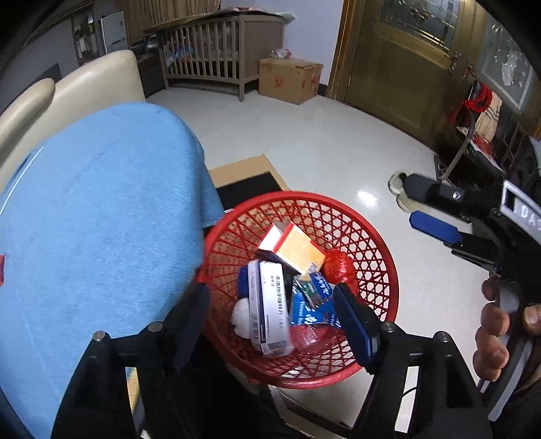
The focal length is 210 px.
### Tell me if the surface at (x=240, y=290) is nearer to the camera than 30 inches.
yes

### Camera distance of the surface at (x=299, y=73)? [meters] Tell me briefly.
The estimated depth of the surface at (x=299, y=73) from the camera is 1.328 meters.

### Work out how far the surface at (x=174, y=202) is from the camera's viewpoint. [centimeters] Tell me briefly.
The distance from the camera to the surface at (x=174, y=202) is 22.6 centimeters.

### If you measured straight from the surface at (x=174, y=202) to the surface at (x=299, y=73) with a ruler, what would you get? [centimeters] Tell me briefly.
The estimated distance from the surface at (x=299, y=73) to the surface at (x=174, y=202) is 171.0 centimeters.

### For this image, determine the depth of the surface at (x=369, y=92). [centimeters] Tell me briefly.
The surface at (x=369, y=92) sits 149.1 centimeters from the camera.

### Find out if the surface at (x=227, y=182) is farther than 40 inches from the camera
no

